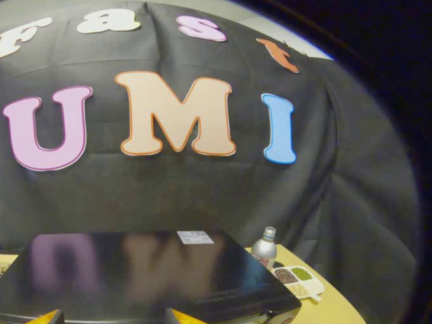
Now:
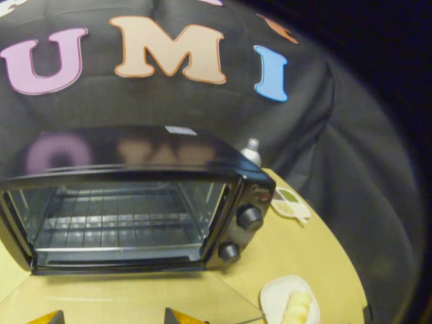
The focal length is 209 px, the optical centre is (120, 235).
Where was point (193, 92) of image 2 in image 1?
[201, 169]
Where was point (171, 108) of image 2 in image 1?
[179, 191]
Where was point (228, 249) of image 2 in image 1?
out of view
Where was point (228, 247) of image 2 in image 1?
out of view
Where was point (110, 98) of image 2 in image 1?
[116, 180]
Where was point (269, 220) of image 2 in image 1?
hidden
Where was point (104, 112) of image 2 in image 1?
[110, 196]
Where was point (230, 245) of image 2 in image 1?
out of view
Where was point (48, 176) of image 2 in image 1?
out of view
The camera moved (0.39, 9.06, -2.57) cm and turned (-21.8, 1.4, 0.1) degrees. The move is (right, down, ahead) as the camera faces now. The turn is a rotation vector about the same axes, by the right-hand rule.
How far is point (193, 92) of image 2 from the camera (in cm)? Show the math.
Match in image 1: (201, 169)
Lens distortion: too large to triangulate
Depth ~ 46.1 cm
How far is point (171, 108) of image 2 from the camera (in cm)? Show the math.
Match in image 1: (179, 191)
Lens distortion: too large to triangulate
Depth ~ 51.6 cm
